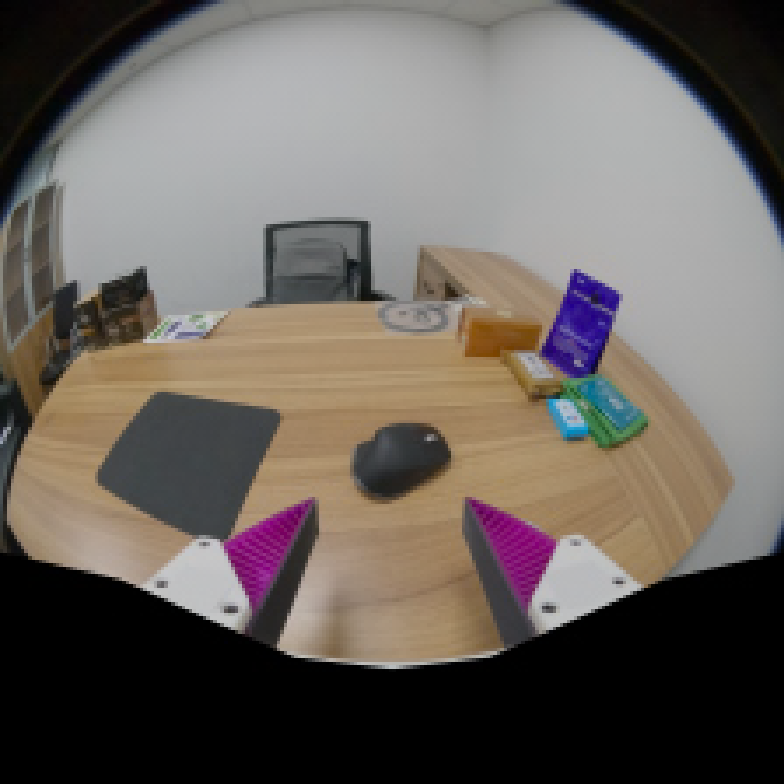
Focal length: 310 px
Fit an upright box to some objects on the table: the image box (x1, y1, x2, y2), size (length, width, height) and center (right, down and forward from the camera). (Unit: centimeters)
1. black computer mouse: [354, 424, 452, 500]; [10.8, 6.2, 4.8]; [1.0, 7.5, 32.7] cm

